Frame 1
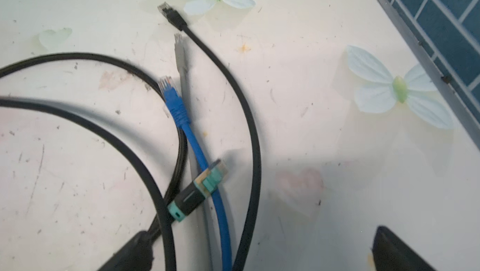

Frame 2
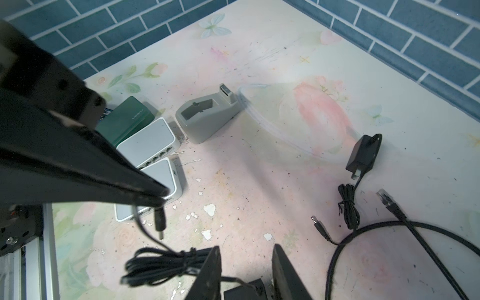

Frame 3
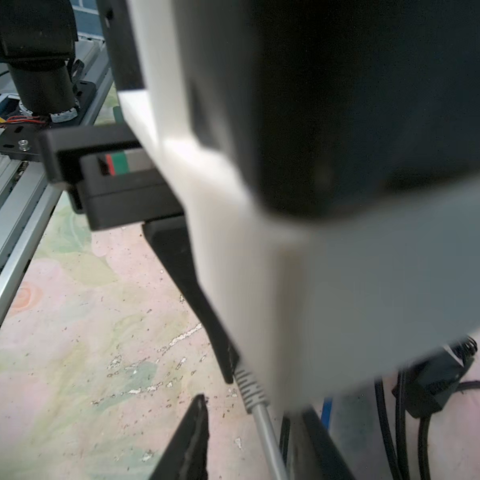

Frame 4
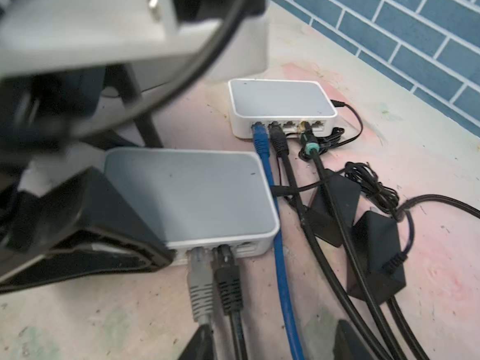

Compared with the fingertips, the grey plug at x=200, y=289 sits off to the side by 3.6 cm to the left.
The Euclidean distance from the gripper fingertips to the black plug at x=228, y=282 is 6.4 cm.
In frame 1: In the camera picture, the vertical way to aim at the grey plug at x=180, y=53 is up.
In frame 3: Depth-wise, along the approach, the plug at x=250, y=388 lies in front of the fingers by 1.6 cm.
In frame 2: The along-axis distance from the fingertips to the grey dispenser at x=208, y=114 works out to 24.2 cm.
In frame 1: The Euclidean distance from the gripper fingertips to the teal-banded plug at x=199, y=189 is 7.0 cm.
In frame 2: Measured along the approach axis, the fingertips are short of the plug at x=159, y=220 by 3.3 cm.
